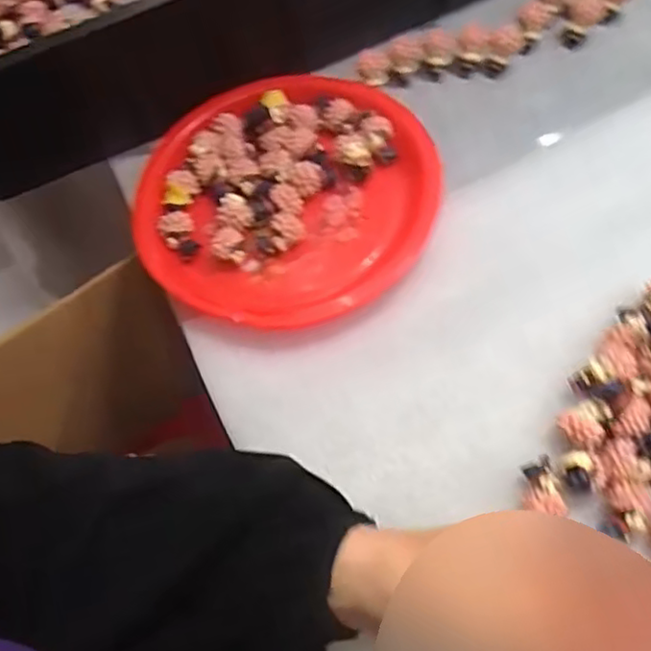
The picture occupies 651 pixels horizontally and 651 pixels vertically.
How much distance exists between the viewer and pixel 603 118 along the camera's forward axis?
16.61 inches

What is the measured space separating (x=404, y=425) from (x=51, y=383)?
0.264 meters

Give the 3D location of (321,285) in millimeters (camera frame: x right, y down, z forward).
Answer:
(-3, -23, 389)

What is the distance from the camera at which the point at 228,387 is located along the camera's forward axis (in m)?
0.368

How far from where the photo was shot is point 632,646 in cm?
24.6

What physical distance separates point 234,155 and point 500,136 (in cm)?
17.4

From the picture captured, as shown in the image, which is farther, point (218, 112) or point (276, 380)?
point (218, 112)

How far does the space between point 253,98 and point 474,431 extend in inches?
10.18

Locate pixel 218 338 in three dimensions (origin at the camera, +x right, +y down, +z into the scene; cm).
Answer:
(-6.1, 0.7, 38.1)

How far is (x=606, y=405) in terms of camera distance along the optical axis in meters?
0.320

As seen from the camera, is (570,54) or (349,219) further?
(570,54)

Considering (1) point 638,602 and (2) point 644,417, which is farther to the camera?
(2) point 644,417

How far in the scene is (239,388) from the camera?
14.44 inches

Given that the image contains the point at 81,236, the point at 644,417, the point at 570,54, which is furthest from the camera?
the point at 81,236

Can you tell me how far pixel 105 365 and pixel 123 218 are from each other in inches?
7.97

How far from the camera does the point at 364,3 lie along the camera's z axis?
447mm

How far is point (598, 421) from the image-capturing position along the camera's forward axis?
32.1 cm

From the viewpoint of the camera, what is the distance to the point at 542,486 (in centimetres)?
31.0

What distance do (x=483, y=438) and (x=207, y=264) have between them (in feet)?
0.614

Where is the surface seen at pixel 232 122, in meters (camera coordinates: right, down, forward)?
(-0.060, -0.131, 0.431)

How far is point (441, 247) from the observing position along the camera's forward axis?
39.0 cm

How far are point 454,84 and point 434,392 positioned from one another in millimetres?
222

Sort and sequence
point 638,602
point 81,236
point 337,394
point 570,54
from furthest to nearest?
point 81,236
point 570,54
point 337,394
point 638,602
